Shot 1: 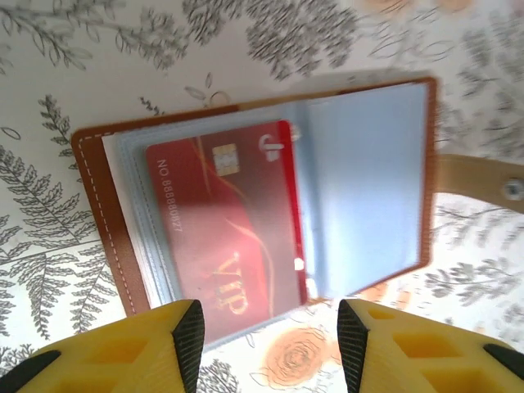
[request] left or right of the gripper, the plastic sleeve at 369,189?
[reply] right
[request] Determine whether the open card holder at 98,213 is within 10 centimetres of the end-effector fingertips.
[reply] yes
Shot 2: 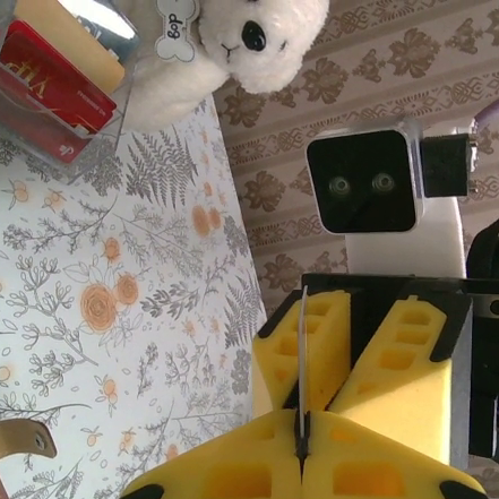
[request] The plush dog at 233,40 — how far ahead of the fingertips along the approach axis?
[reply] 32.7 centimetres
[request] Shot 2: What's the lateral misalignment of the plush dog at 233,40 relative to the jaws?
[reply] left 5.0 centimetres
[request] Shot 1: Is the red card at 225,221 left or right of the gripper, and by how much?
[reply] left 1.7 centimetres
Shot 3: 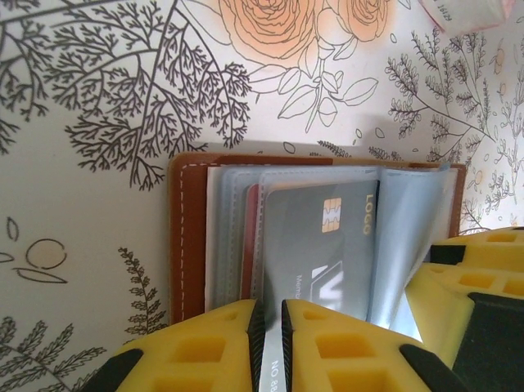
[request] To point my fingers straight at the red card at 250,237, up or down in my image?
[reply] up
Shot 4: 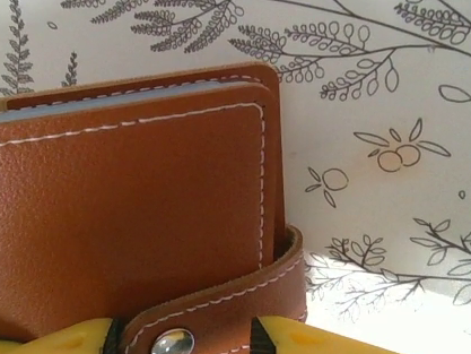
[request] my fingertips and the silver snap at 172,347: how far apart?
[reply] 0.6 centimetres
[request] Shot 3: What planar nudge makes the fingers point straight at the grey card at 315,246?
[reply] right 1.4 centimetres, up 1.3 centimetres
